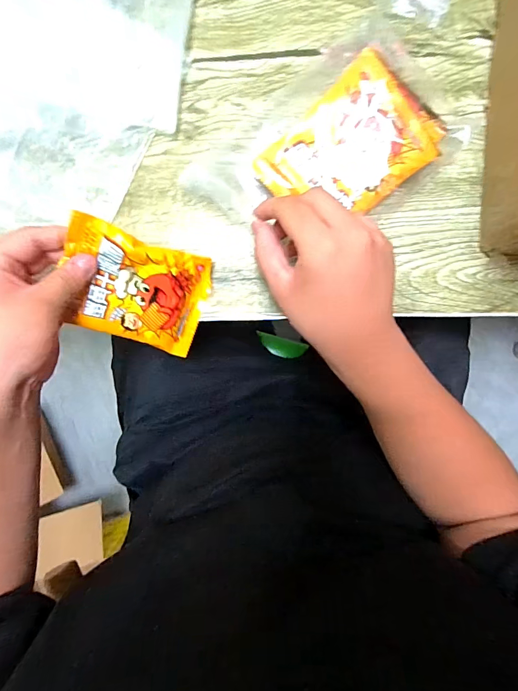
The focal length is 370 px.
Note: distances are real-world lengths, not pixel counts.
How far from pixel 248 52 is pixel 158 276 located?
0.694ft

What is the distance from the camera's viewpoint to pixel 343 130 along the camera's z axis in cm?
29.5

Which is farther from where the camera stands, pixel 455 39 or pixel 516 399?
pixel 516 399

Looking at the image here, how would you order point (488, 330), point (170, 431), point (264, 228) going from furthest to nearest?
point (488, 330) → point (170, 431) → point (264, 228)

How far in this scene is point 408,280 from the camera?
1.086 feet

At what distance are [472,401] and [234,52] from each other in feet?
3.602

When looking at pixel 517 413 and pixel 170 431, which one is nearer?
pixel 170 431

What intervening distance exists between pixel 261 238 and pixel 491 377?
1.059 metres

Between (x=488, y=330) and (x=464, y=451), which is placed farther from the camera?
(x=488, y=330)

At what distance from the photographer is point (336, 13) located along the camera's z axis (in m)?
0.321

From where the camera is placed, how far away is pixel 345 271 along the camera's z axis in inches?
9.34

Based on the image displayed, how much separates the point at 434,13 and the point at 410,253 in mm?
196

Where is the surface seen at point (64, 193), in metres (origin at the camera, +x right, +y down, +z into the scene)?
(-0.175, -0.137, 0.338)

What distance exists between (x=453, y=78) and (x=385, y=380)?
26.7cm

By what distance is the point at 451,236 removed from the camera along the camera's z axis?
1.083 ft

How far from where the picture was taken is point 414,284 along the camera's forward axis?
0.331 metres

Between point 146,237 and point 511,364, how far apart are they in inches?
43.61

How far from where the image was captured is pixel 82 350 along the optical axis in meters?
1.108

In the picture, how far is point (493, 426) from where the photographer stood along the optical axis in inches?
44.34

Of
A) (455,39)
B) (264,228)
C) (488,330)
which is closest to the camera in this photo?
(264,228)

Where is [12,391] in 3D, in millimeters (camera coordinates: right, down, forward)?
(-170, 32, 258)

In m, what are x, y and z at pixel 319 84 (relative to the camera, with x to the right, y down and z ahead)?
(0.052, -0.224, 0.322)

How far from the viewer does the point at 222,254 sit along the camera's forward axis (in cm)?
33.8
